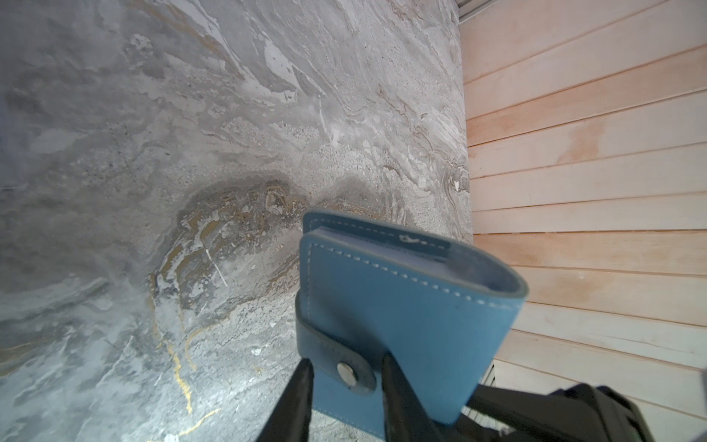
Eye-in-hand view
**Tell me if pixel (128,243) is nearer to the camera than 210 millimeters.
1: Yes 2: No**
1

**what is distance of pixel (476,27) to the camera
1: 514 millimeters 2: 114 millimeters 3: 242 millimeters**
1

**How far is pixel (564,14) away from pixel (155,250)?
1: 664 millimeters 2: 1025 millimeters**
1

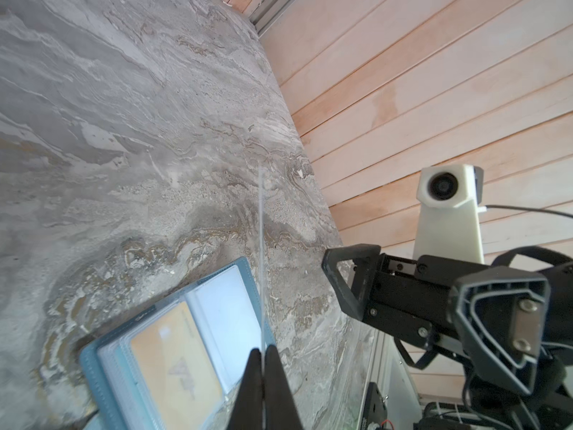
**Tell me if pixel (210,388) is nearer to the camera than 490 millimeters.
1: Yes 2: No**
1

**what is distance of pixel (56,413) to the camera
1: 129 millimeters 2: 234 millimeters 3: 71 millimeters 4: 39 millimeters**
1

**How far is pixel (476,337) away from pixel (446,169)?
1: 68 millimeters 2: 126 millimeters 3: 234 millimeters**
2

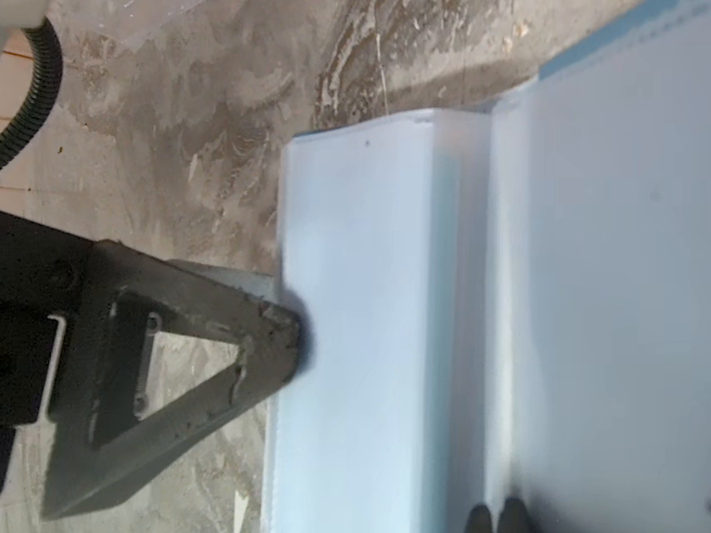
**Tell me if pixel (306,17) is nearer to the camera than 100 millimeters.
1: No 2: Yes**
1

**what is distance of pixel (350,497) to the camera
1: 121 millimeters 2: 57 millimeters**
1

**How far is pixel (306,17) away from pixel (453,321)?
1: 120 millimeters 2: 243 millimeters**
1

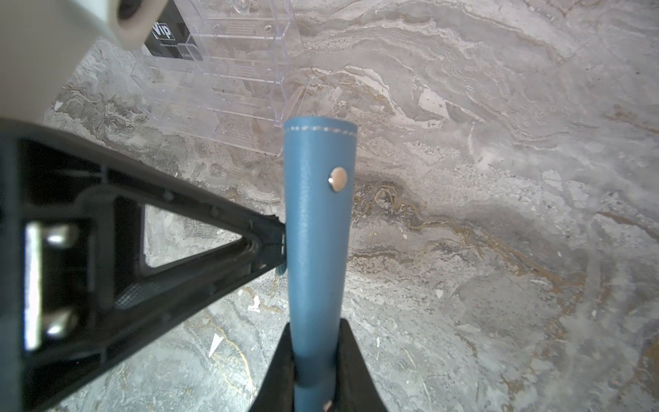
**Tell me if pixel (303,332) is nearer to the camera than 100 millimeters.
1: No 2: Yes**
2

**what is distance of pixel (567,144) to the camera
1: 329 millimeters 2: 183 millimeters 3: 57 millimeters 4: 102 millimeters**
2

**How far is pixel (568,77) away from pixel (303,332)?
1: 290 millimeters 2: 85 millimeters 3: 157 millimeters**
1

